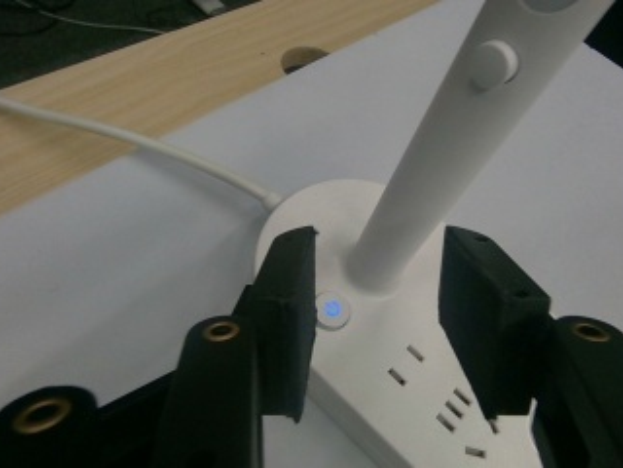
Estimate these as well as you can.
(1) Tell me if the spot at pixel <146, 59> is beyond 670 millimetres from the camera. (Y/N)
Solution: N
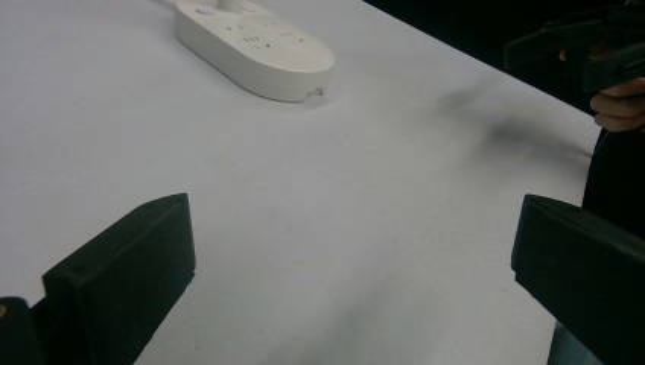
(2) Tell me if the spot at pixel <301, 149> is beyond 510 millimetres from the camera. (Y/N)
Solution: N
